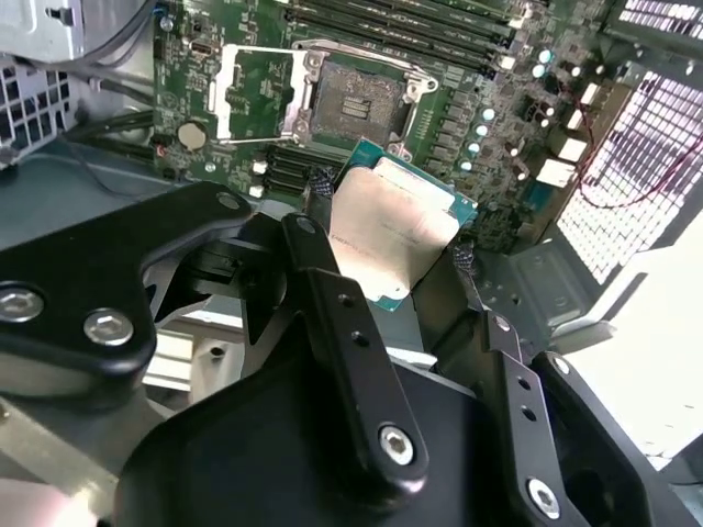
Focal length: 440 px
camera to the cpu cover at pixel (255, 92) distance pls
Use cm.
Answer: 30.9cm
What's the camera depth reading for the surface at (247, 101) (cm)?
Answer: 31.3cm
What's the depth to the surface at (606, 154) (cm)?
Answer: 28.2cm
